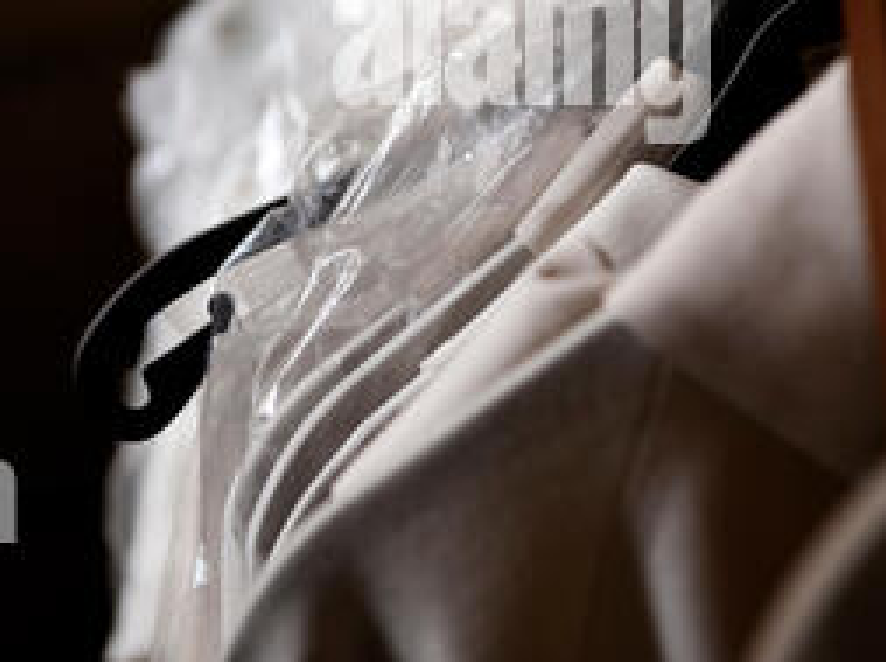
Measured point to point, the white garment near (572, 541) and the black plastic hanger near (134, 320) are thirty-nine centimetres apart.
